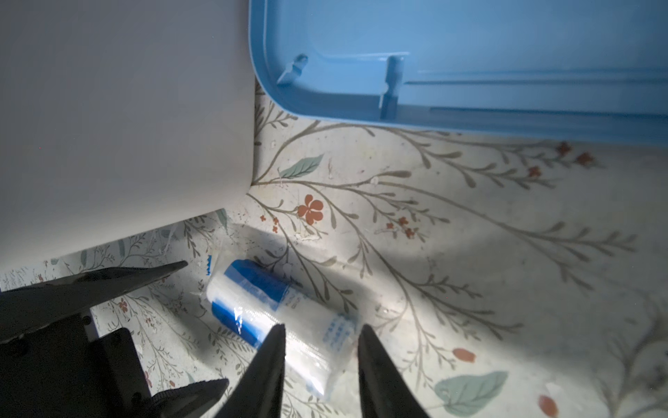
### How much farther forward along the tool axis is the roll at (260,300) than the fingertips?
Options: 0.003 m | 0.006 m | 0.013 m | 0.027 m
0.027 m

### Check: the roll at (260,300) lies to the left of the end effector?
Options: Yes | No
Yes

